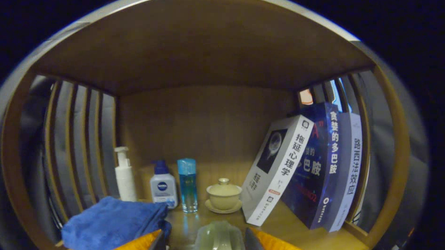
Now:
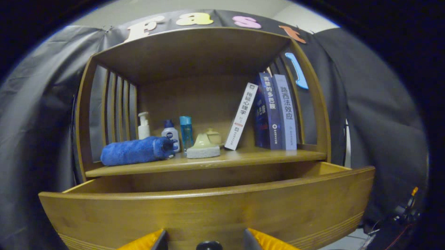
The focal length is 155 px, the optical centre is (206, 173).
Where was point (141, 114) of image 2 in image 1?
[120, 150]
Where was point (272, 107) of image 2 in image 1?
[333, 170]
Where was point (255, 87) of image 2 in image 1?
[309, 125]
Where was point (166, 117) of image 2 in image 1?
[158, 149]
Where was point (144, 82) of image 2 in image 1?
[127, 91]
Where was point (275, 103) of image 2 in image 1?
[338, 164]
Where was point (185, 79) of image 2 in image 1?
[190, 88]
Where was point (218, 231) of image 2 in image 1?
out of view
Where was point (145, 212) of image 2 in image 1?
out of view
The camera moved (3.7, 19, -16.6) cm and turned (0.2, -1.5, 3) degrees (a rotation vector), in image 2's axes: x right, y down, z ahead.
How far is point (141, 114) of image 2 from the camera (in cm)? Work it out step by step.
In image 1: (120, 150)
Lens distortion: too large to triangulate
Depth: about 47.8 cm
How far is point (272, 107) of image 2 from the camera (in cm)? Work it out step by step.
In image 1: (333, 170)
Lens distortion: too large to triangulate
Depth: about 35.5 cm
